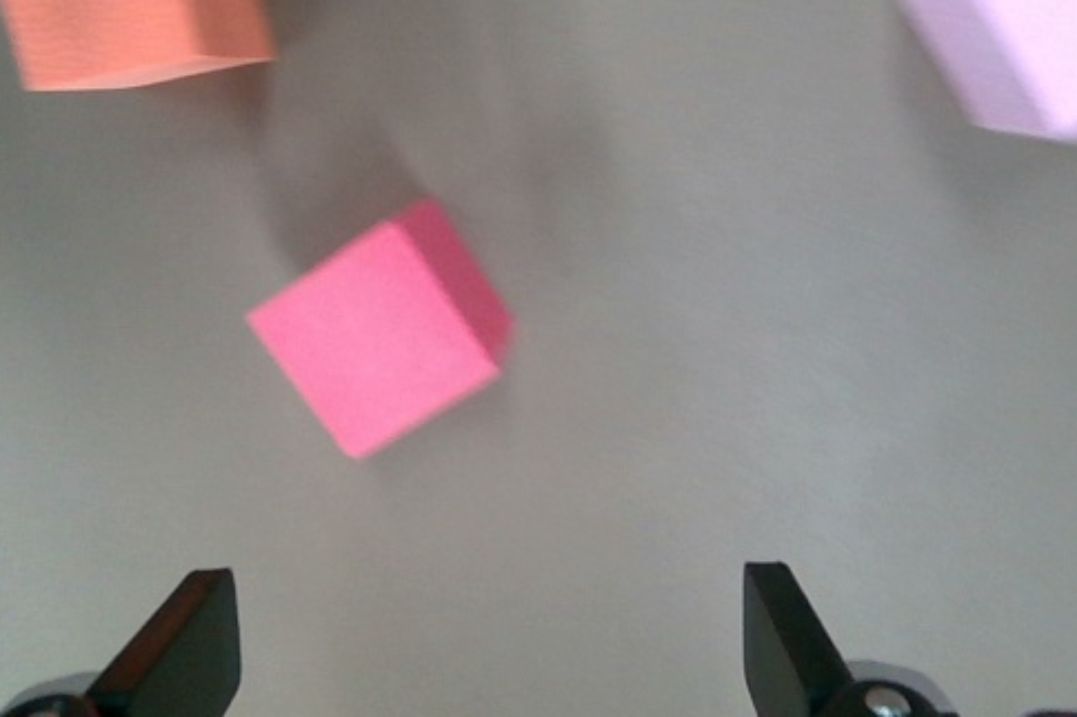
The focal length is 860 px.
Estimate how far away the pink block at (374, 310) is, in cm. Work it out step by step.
True size ≈ 6.1 cm
Endpoints: (337, 254), (441, 409)
Size in the image = √((441 - 337)² + (409 - 254)²) = 187 px
Depth = focal length × true size / size in the image = 860 × 6.1 / 187 = 28.1 cm
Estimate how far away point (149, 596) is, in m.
0.37
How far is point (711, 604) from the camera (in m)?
0.36
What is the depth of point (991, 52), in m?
0.26
